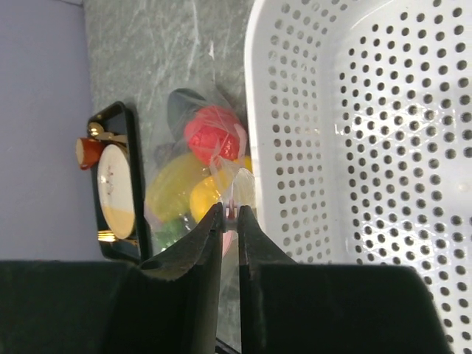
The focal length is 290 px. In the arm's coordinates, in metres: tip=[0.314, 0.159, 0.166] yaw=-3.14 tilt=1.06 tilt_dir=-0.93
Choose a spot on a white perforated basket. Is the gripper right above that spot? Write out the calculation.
White perforated basket: at (358, 88)
Going straight down, the gripper lands at: (363, 185)
Gap right in the picture ≈ -0.008 m
Gap up in the picture ≈ 0.084 m
Picture right, in the arm's axes = (cos(yaw), sin(yaw)) = (cos(-3.14), sin(-3.14)) = (-1.000, -0.002)
Picture up, in the arm's axes = (-sin(yaw), cos(yaw)) = (0.002, -1.000)
Move = gap right × picture right + gap up × picture up = -0.008 × (-1.000, -0.002) + 0.084 × (0.002, -1.000) = (0.008, -0.084) m
Target = tip + move = (0.314, 0.159) + (0.008, -0.084) = (0.322, 0.075) m
Distance to move = √(0.008² + (-0.084)²) = 0.084 m
Lined up (within 0.02 m)? 0.084 ≥ 0.02, so no
